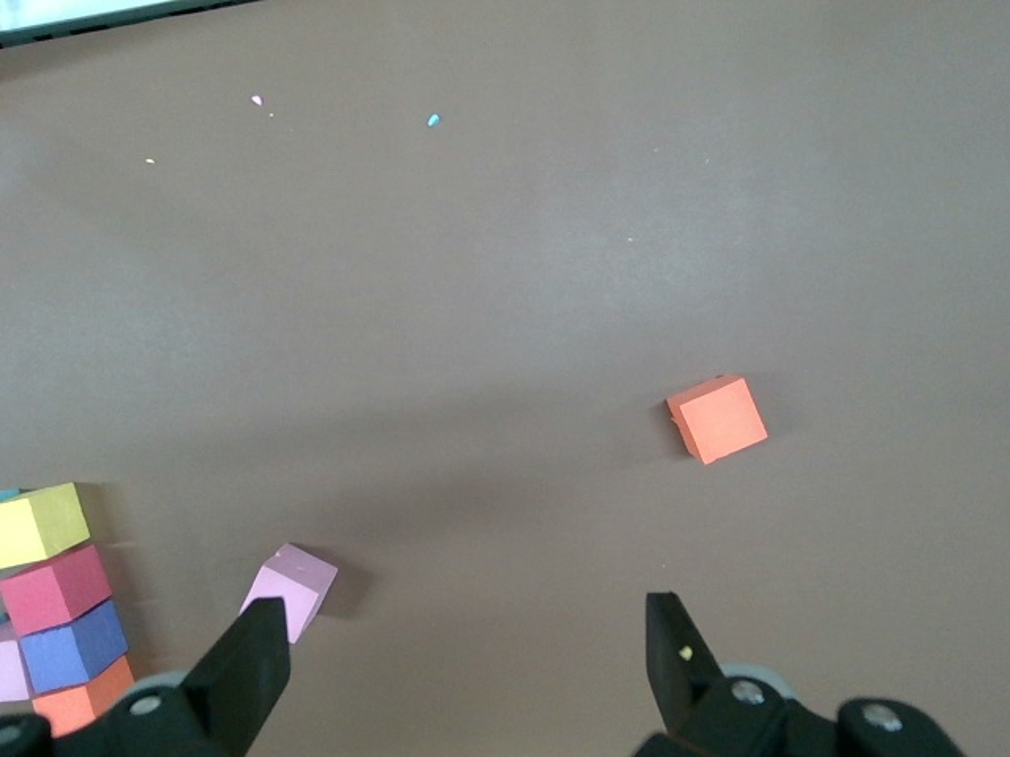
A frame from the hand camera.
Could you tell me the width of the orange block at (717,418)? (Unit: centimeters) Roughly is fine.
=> 7 cm.
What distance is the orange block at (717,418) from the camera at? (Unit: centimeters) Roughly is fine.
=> 54 cm.
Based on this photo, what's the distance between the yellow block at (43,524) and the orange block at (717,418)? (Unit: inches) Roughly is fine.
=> 26 in.
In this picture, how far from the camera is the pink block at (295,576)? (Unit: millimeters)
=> 589 mm.
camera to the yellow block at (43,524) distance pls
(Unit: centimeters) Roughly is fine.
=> 60 cm.
